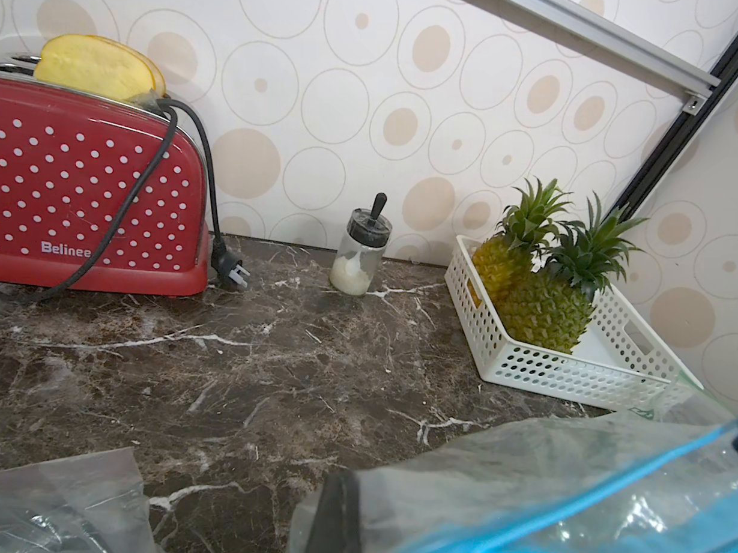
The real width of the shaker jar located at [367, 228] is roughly 6.3 centimetres.
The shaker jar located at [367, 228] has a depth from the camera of 55.5 centimetres.
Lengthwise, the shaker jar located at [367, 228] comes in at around 15.1 centimetres.
